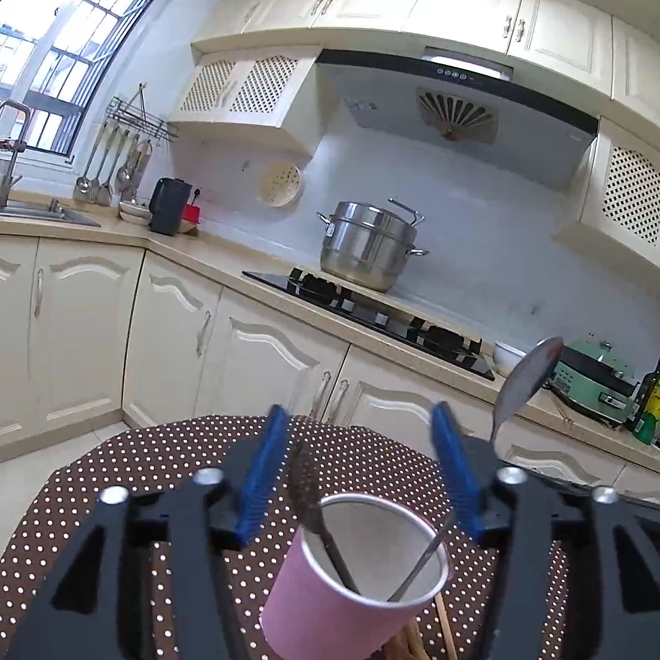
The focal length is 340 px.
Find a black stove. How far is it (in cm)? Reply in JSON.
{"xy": [446, 344], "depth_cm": 94.8}
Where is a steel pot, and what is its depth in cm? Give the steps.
Position in the image: (368, 242)
Endpoints: (322, 250), (413, 243)
Apparent size = sqrt((413 - 322)^2 + (250 - 243)^2) = 91 px
Physical size: about 28.4 cm
Distance = focal length * physical size / apparent size = 340 * 28.4 / 91 = 106.1 cm
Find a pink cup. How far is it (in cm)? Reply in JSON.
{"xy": [305, 599], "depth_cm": 11.6}
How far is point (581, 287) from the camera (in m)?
1.104
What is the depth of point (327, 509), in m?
0.162
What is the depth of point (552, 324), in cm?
115.6
